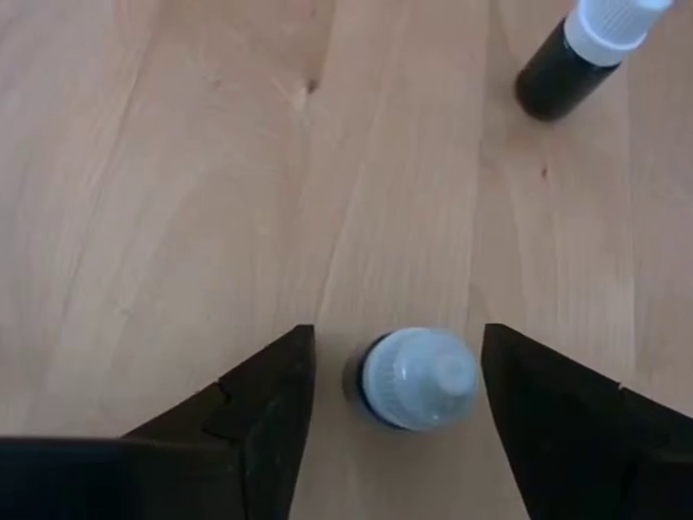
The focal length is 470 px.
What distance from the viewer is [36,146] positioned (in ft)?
0.360

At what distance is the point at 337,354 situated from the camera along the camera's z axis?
4.31 inches

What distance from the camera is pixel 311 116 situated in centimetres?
12.4

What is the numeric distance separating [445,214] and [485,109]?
0.117 feet

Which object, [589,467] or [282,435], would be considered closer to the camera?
[589,467]

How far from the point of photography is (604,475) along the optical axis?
0.210 feet

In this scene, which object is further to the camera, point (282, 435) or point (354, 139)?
point (354, 139)

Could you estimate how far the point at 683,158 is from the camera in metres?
0.142

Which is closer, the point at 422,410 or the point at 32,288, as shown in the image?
the point at 422,410

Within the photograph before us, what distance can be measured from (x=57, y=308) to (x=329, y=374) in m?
0.062

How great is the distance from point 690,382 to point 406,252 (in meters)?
0.084

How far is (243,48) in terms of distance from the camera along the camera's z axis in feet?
0.412

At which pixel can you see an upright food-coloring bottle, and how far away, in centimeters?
(413, 379), 7.3 centimeters

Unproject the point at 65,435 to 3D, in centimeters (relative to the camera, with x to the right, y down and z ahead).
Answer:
(-6.0, 3.7, 9.7)

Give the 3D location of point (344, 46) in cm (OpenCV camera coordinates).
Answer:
(-0.1, -6.0, 13.1)

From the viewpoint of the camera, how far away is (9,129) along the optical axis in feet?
0.360

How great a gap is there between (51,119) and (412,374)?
0.105 metres

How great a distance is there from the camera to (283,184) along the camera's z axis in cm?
11.8
